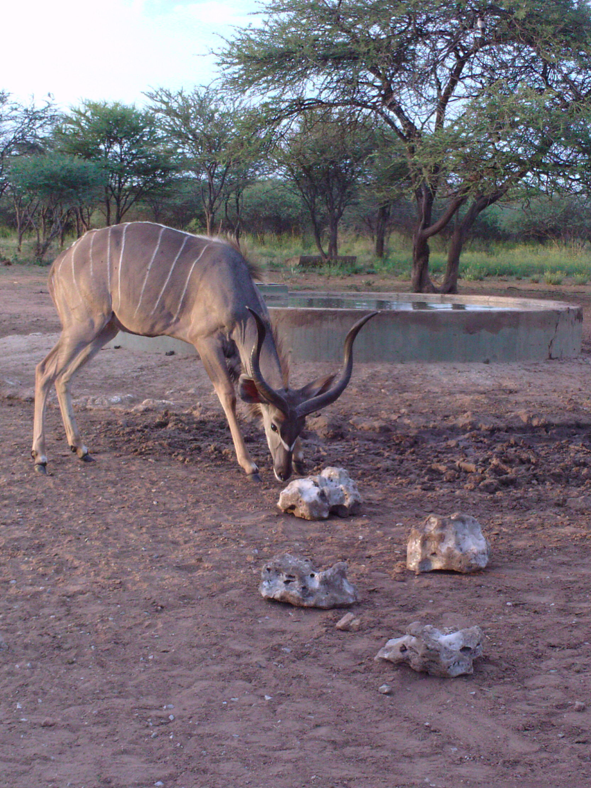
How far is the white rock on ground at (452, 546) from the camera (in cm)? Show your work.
Endpoints: (407, 545), (488, 546)
True size: about 38.0 cm
Apparent size = sqrt((488 - 407)^2 + (546 - 545)^2) = 81 px
Focal length: about 940 px
Depth = focal length * true size / apparent size = 940 * 38.0 / 81 = 441.0 cm
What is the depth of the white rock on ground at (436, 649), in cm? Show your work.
Endpoints: (381, 648), (480, 655)
True size: about 35.1 cm
Apparent size = sqrt((480 - 381)^2 + (655 - 648)^2) = 99 px
Depth = focal length * true size / apparent size = 940 * 35.1 / 99 = 333.3 cm
